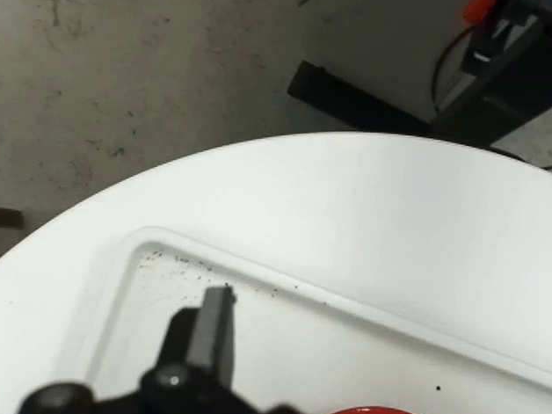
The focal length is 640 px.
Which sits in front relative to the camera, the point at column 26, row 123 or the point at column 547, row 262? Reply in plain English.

Going with the point at column 547, row 262.

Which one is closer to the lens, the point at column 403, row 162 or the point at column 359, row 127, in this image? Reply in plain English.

the point at column 403, row 162

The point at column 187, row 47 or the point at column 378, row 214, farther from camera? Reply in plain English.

I'd go with the point at column 187, row 47.

